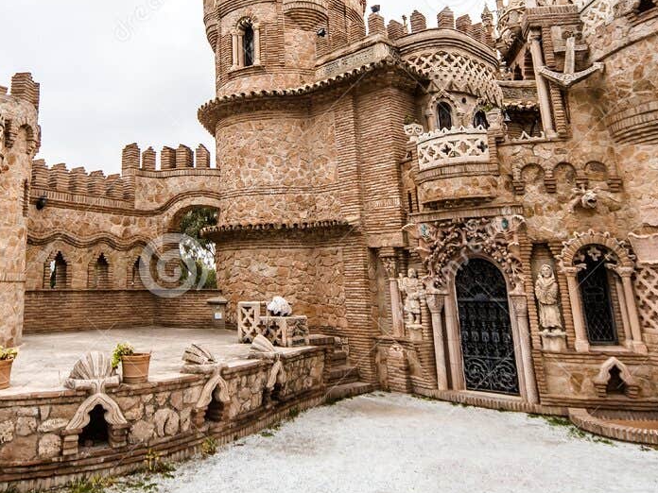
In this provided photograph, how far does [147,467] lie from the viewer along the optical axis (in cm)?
869

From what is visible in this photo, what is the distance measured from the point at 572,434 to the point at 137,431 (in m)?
7.63

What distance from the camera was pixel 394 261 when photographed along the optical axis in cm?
1453

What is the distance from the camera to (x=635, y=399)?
1174cm

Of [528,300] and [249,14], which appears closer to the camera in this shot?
[528,300]

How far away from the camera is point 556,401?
12463 millimetres

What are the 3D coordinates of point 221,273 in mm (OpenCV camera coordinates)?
(-3208, 660, 16998)

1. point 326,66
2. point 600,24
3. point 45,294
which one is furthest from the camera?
point 45,294

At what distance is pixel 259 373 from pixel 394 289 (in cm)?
471

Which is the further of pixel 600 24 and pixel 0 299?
pixel 0 299

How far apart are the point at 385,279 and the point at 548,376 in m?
4.33

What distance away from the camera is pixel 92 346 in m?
15.3

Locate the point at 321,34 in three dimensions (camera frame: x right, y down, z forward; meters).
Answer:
(-0.24, -6.59, 16.50)

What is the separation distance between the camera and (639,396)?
38.5ft

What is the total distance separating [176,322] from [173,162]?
6644 mm

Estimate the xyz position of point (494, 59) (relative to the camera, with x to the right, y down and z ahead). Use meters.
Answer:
(5.22, -5.99, 17.15)

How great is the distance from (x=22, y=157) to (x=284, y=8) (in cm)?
859

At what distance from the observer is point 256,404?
10949 mm

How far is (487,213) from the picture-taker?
1294 cm

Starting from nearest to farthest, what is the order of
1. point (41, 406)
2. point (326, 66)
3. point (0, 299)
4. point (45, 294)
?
point (41, 406) < point (0, 299) < point (326, 66) < point (45, 294)

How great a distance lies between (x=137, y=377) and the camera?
8.66 m

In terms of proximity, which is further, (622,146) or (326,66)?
(326,66)

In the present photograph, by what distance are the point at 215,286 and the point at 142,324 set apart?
3628 mm
